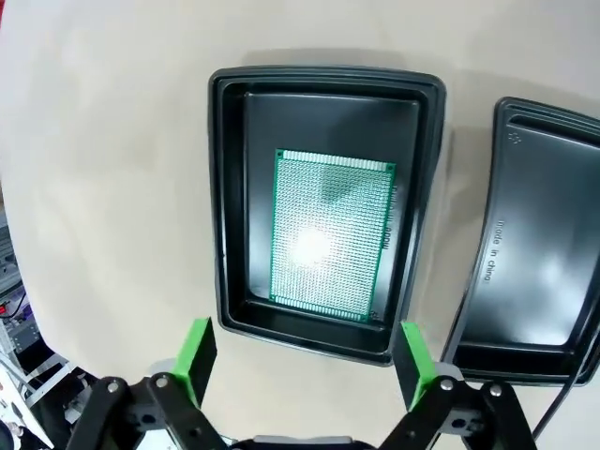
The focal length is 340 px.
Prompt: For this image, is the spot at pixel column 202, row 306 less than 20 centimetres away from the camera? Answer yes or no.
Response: No

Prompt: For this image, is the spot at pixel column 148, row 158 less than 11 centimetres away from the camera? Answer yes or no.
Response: No

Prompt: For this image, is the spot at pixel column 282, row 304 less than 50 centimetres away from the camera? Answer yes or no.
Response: Yes

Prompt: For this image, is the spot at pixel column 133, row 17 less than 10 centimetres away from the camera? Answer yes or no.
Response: No

